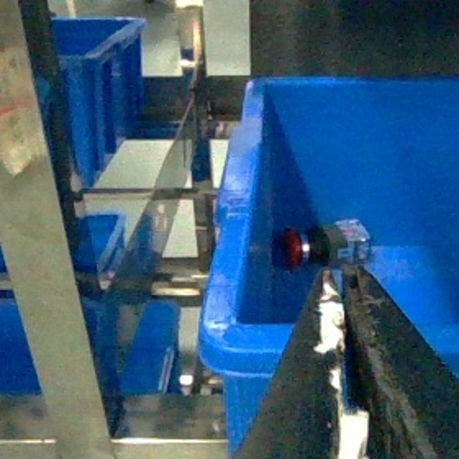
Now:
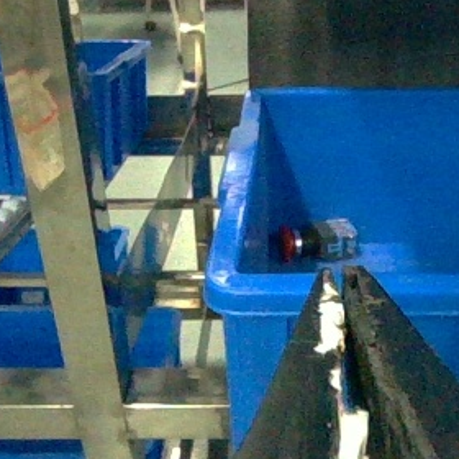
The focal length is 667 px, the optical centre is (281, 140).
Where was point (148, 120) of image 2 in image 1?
[144, 103]
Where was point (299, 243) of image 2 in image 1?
[306, 248]
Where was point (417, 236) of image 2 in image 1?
[434, 238]
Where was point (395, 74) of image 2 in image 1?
[413, 62]
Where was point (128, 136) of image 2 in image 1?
[123, 121]
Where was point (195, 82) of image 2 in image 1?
[194, 61]
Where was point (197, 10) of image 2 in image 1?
out of view
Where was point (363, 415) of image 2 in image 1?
on the gripper
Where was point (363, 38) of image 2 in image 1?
[377, 22]
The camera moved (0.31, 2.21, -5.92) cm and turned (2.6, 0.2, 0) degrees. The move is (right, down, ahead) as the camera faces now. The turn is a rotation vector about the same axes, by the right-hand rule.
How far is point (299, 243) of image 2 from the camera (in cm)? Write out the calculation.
In image 1: (306, 248)
Lens distortion: small
Corrected for the turn = (306, 248) rotated by (-2.6, -0.2, 0) degrees = (304, 279)
Shift in y = 279 − 243 = 36 px
Pixels from centre = 279 − 140 = 139 px
Depth = (focal length × move down − pixels from centre × move ahead) ÷ shift = (667 × 2.21 − 139 × (-5.92)) ÷ 36 = (1474.07 − (-822.88)) ÷ 36 = 2296.95 ÷ 36 = 63.8 cm
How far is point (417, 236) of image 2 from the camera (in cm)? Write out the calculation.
In image 1: (434, 238)
Lens distortion: small
Corrected for the turn = (434, 238) rotated by (-2.6, -0.2, 0) degrees = (433, 269)
Shift in y = 269 − 236 = 33 px
Pixels from centre = 269 − 140 = 129 px
Depth = (focal length × move down − pixels from centre × move ahead) ÷ shift = (667 × 2.21 − 129 × (-5.92)) ÷ 33 = (1474.07 − (-763.68)) ÷ 33 = 2237.75 ÷ 33 = 67.8 cm
